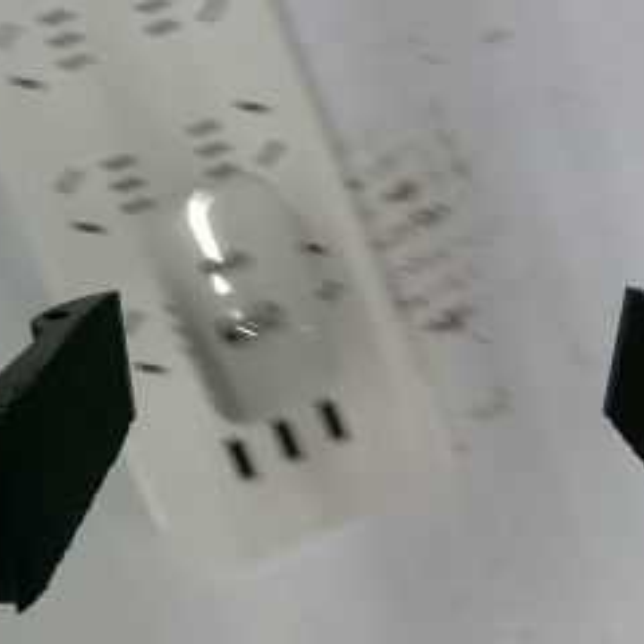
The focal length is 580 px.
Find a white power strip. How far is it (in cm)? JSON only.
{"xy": [138, 100], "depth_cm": 15.8}
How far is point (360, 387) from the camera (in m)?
0.166
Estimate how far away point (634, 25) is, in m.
0.195
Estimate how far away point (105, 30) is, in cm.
15.7
